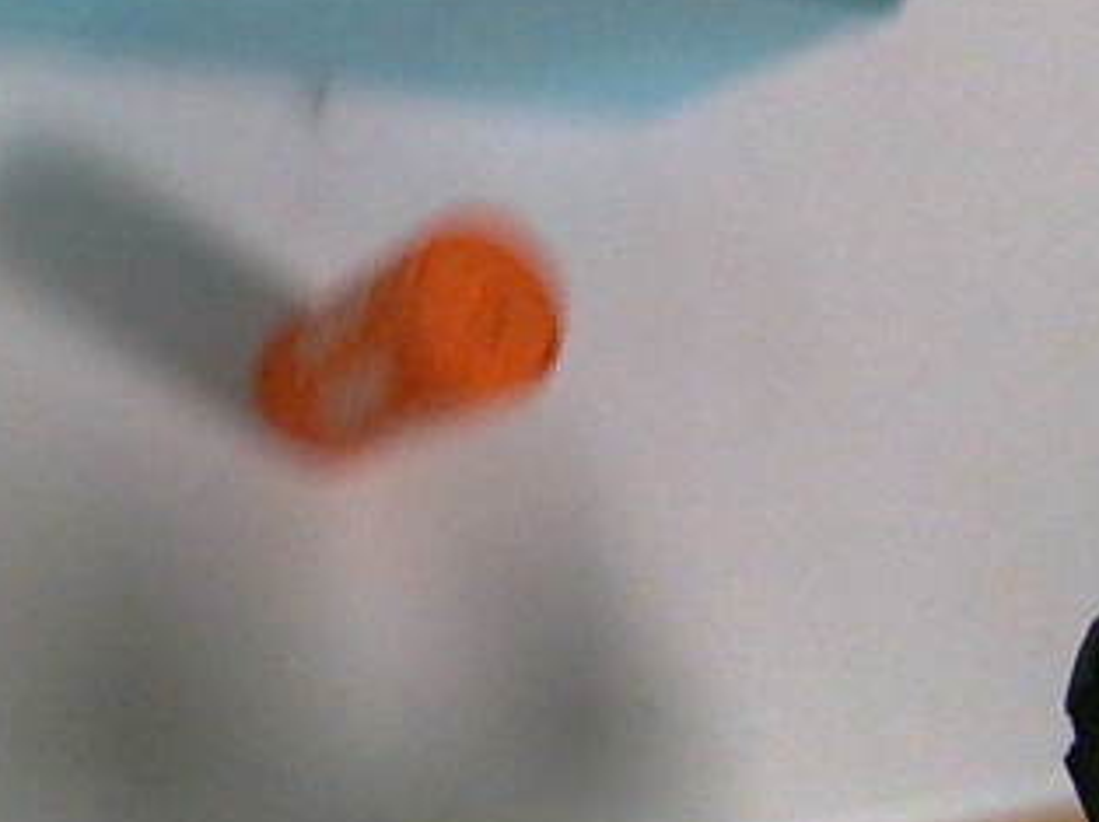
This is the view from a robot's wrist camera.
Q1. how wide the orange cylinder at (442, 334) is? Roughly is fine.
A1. 0.04 meters.

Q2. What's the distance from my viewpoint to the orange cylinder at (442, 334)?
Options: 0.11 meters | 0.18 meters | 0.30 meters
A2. 0.30 meters

